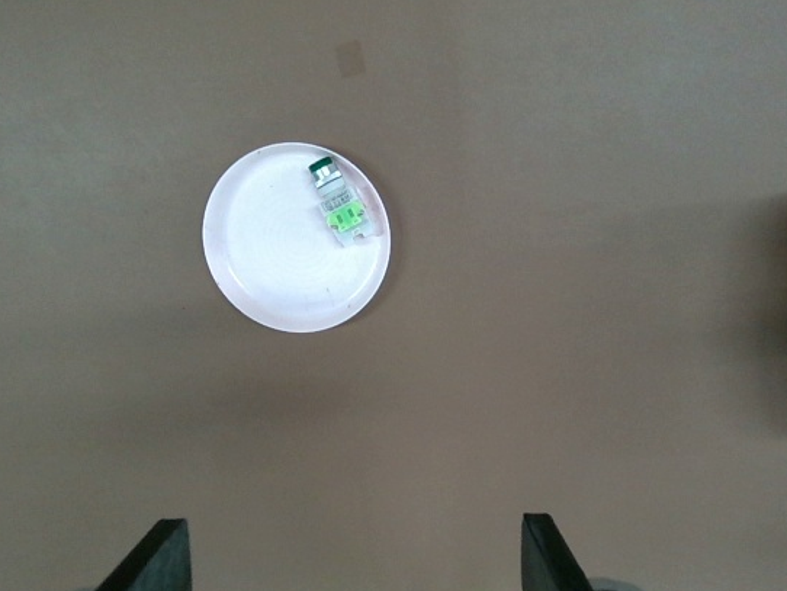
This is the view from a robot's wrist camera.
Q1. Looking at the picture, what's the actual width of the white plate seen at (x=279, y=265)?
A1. 18.4cm

